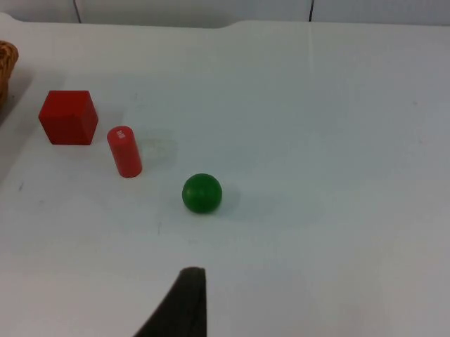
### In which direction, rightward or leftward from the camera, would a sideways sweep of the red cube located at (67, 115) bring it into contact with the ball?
Rightward

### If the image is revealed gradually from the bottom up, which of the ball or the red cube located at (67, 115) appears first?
The ball

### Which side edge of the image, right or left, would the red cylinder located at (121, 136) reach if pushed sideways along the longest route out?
Right

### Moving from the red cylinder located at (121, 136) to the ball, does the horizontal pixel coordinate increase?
Yes

